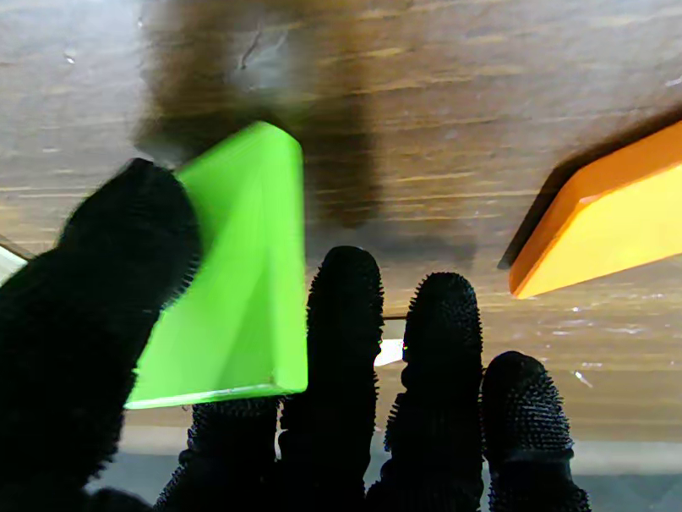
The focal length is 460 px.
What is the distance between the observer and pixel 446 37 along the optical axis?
0.073 metres

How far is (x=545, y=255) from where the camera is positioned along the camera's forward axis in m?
0.116

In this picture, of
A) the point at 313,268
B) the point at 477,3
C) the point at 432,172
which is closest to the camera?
the point at 477,3

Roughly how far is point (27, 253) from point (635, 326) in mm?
213

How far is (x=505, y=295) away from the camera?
0.158 metres

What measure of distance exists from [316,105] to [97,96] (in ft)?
0.132

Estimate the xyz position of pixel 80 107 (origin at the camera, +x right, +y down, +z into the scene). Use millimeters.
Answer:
(-49, -28, 85)

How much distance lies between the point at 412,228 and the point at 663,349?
0.148 metres

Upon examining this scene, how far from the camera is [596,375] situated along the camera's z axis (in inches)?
9.40

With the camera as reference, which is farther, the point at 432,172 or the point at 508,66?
the point at 432,172

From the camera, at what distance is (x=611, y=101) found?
0.084 m

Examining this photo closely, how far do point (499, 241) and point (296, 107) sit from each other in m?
0.070

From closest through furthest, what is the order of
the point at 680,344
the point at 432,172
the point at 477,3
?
the point at 477,3, the point at 432,172, the point at 680,344

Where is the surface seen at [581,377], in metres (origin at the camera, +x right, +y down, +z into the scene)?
(0.122, 0.062, 0.243)

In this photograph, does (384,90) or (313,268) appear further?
(313,268)

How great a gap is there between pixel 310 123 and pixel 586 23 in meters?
0.046

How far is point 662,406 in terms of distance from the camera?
29.3 cm

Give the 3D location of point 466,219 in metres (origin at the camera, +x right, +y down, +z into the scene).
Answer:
(0.031, -0.009, 0.118)

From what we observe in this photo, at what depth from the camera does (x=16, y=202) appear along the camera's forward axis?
11.2cm

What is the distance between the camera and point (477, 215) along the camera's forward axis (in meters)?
0.117

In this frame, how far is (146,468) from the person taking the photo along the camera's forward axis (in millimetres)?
513

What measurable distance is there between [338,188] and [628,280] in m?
0.099
